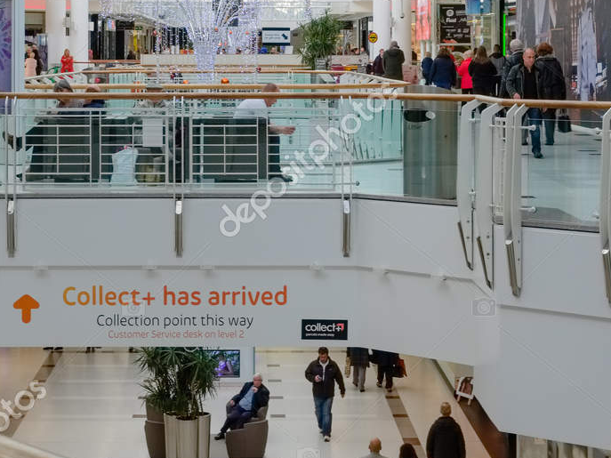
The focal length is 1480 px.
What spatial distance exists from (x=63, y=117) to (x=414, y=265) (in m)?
3.38

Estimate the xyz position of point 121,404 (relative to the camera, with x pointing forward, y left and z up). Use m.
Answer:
(23.85, 2.98, -2.84)

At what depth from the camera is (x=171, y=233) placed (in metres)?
13.3

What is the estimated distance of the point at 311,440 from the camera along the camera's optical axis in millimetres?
21221

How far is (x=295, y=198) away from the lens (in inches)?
530

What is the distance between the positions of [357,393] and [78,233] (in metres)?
12.1

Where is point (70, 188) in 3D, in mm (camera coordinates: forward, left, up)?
(13307, 2116, 361)

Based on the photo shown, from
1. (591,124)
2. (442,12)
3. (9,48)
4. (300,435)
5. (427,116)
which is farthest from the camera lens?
(442,12)

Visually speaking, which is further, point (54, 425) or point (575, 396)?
point (54, 425)

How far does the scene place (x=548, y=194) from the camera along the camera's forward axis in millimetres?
10808

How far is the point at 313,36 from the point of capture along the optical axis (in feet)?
139

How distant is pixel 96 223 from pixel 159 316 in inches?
39.6

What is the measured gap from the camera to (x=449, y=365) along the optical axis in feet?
81.3

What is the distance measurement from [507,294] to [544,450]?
617 centimetres

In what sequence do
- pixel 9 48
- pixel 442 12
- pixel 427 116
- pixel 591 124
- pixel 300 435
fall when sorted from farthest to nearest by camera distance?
pixel 442 12, pixel 9 48, pixel 300 435, pixel 427 116, pixel 591 124

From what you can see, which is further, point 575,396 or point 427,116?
point 427,116

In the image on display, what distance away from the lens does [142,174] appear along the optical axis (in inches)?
528

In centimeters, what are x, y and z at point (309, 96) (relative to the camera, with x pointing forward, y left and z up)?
(1359, -4, 121)

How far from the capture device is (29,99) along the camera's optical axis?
13.2 meters

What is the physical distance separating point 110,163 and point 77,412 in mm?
10530

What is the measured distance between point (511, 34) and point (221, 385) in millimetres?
12636

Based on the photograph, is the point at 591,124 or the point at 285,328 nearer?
the point at 591,124

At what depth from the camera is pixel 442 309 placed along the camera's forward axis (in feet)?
41.1
